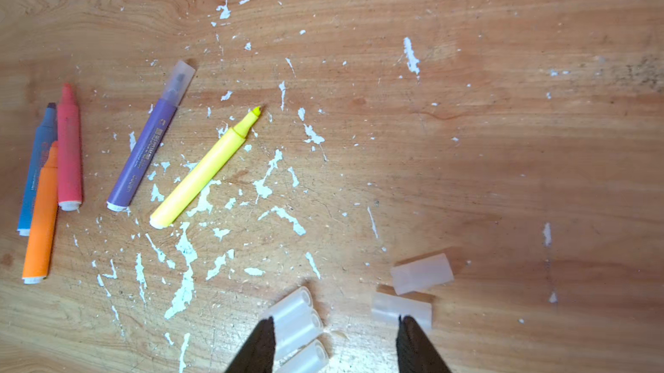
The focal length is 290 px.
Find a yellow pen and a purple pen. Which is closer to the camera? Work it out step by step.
Yellow pen: at (225, 147), depth ~ 22.5 cm
Purple pen: at (163, 114), depth ~ 24.8 cm
Comparison: 22.5 < 24.8
Answer: yellow pen
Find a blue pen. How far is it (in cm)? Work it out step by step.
Position in the image: (46, 131)
Edge pixels: (26, 235), (52, 102)
Size in pixels = sqrt((52 - 26)**2 + (235 - 102)**2) = 136 px
Physical size ~ 12.4 cm
Distance from the camera = focal length * physical size / size in pixels = 290 * 12.4 / 136 = 26.4 cm
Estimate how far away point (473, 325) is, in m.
0.17
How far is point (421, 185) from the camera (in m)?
0.19
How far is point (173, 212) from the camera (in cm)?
23.0
